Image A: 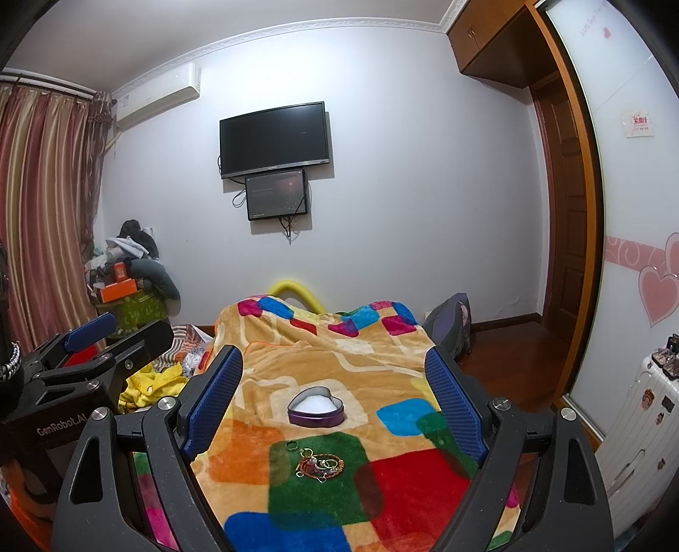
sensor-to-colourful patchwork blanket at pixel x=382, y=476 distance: 0.28 m
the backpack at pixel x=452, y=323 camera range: 1.48 m
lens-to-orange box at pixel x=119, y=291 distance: 1.31 m
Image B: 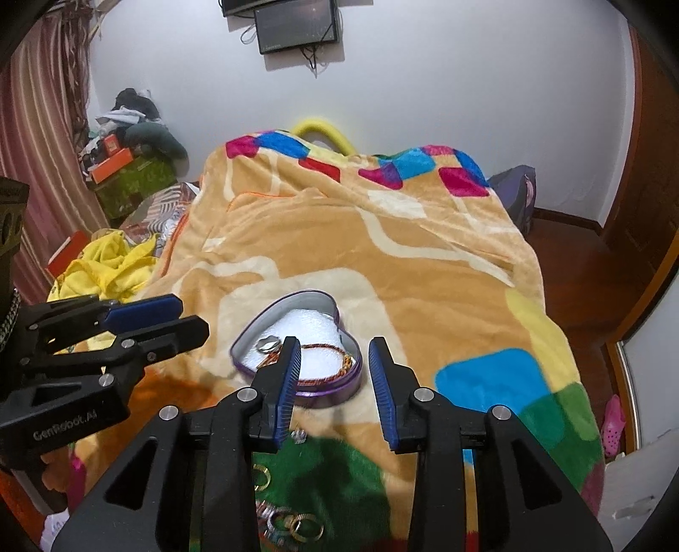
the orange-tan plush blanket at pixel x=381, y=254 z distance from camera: 0.28 m
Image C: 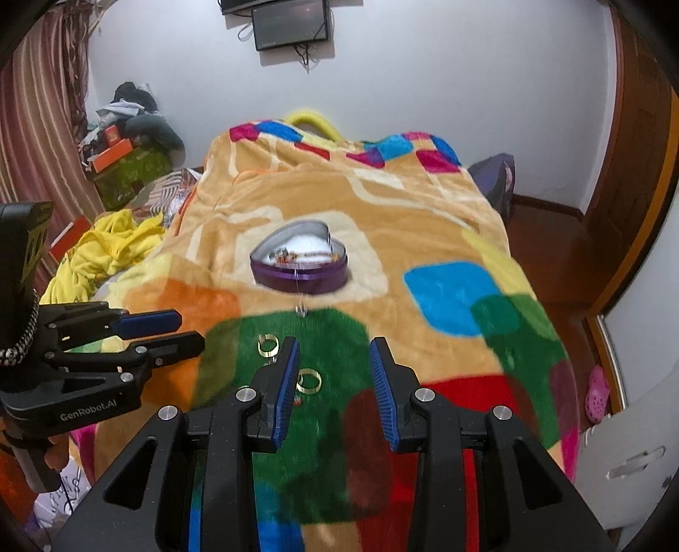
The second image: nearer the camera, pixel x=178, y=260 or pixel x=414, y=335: pixel x=414, y=335
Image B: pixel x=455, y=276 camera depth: 0.26 m
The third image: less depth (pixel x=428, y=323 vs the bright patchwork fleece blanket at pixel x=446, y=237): pixel x=428, y=323
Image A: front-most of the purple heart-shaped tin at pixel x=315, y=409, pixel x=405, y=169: the purple heart-shaped tin at pixel x=315, y=409
